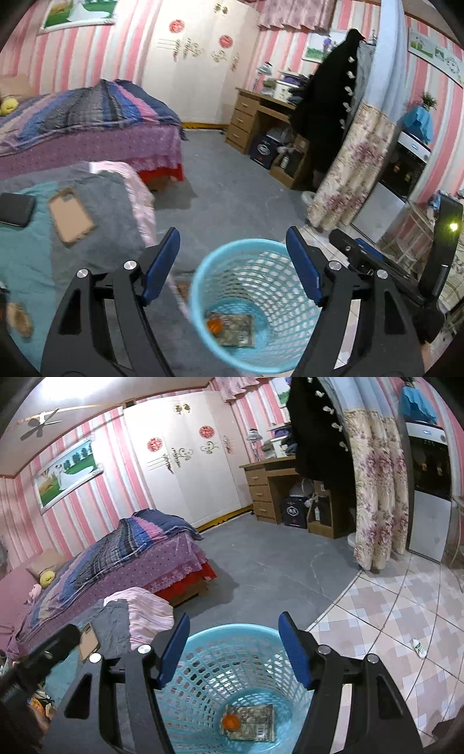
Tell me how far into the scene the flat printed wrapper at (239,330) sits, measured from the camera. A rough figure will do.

I'd estimate 13 inches.

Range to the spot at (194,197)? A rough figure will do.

The spot at (194,197) sits about 47 inches away.

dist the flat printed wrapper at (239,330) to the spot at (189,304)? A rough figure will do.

Approximately 10 inches.

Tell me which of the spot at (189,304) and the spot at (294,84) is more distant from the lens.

Farther: the spot at (294,84)

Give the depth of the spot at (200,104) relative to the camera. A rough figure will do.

Maybe 92 inches.

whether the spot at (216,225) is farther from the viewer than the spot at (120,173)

yes

